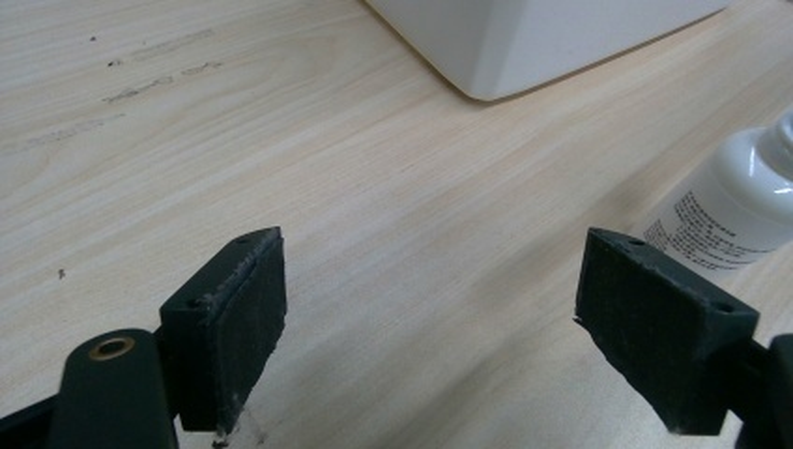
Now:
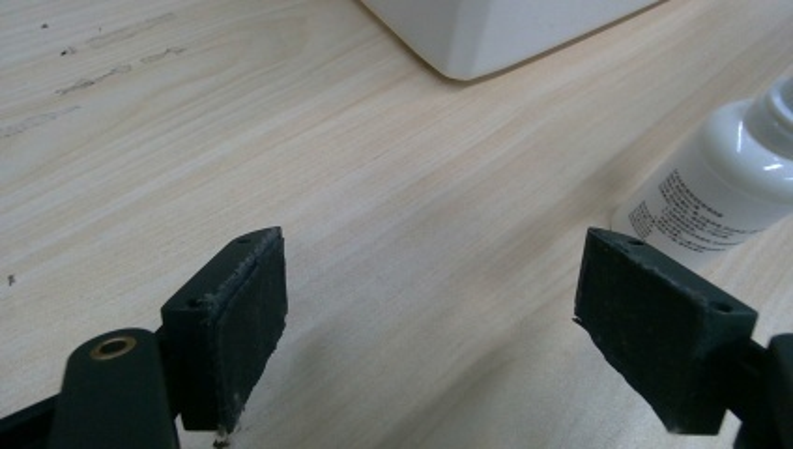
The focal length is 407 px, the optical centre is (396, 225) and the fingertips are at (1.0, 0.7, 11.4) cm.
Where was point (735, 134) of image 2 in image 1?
[747, 159]
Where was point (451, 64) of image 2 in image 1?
[475, 85]
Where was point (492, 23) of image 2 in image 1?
[517, 48]
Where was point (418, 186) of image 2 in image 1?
[441, 199]
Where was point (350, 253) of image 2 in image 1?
[378, 260]
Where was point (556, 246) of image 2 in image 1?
[573, 260]
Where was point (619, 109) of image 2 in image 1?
[635, 132]
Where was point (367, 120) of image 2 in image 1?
[394, 135]
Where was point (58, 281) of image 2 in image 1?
[104, 277]
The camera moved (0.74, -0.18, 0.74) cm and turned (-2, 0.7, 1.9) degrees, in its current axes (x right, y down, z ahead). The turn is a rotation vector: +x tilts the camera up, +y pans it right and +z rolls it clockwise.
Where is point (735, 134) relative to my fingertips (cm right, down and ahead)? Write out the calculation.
Same point in image 1: (747, 159)
Lens distortion: small
Without the rotation = (747, 159) rotated by (2, -0.7, -1.9) degrees = (738, 134)
Parallax in x = 738 − 735 = 3 px, too small to triangulate
Depth by eye ≈ 9.7 cm
Right of the camera = (x − centre x) × depth / focal length = (735 − 396) × 9.7 / 407 = 8.1 cm
Down from the camera = (y − centre y) × depth / focal length = (134 − 225) × 9.7 / 407 = -2.2 cm
Offset = (right, down, depth) − fingertips = (8.1, -2.2, 9.7) − (1.0, 0.7, 11.4) = (7.1, -2.9, -1.7) cm
If I closed now, would that point be between the fingertips? no
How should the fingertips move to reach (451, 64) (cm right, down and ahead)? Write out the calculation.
Same point in image 1: (475, 85)
Lens distortion: small
Without the rotation = (475, 85) rotated by (2, -0.7, -1.9) degrees = (466, 67)
Parallax in x = 466 − 451 = 15 px
Pixels from centre = 466 − 396 = 70 px
Depth = (focal length × move right − pixels from centre × move ahead) / parallax = (407 × 0.74 − 70 × 0.74) / 15 = (301.18 − 51.8) / 15 = 249.38 / 15 = 16.6 cm
Right of the camera = (x − centre x) × depth / focal length = (451 − 396) × 16.6 / 407 = 2.2 cm
Down from the camera = (y − centre y) × depth / focal length = (64 − 225) × 16.6 / 407 = -6.6 cm
Offset = (right, down, depth) − fingertips = (2.2, -6.6, 16.6) − (1.0, 0.7, 11.4) = (1.2, -7.3, 5.2) cm
If I closed now, would that point be between the fingertips? no
